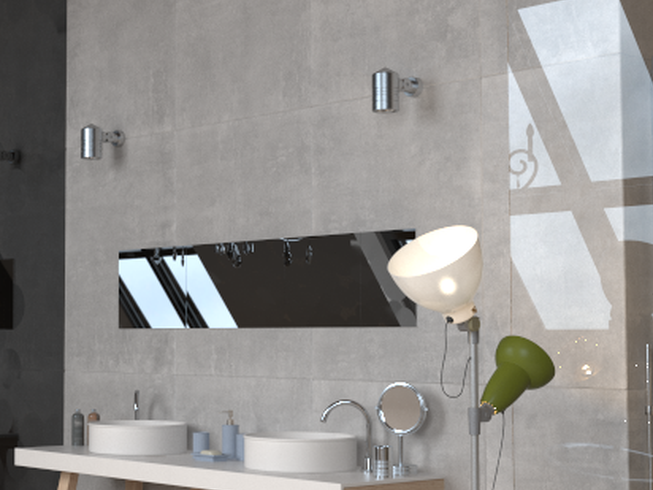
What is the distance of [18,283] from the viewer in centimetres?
683

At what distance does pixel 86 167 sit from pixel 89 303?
2.25 ft

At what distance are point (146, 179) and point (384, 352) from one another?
167 centimetres

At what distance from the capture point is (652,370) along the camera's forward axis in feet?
13.3

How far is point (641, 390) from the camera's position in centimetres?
408

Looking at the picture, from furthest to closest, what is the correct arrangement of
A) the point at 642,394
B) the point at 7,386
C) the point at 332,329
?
the point at 7,386 → the point at 332,329 → the point at 642,394

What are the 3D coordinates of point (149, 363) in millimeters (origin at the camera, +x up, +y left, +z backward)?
(-558, 826, -6541)

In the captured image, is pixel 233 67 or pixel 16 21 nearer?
pixel 233 67

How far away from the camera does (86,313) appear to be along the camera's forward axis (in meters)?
6.90

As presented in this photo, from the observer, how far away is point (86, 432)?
22.5ft

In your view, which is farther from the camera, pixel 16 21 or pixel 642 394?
pixel 16 21

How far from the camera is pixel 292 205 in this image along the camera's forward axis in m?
5.94

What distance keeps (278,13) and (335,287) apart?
123cm

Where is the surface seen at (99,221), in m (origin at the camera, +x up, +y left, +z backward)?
(0.12, 1.12, -6.86)

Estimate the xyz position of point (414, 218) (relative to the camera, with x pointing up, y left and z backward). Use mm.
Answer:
(103, -332, -5489)

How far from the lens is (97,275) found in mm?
6848

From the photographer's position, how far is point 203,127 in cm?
636

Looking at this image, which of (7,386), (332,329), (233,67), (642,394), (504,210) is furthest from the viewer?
(7,386)

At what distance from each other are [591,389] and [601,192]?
57 centimetres

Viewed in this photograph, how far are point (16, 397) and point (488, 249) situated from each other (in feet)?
8.90

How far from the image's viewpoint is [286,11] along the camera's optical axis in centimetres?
602

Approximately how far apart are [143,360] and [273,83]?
1.48 metres

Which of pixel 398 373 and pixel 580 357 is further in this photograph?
pixel 398 373
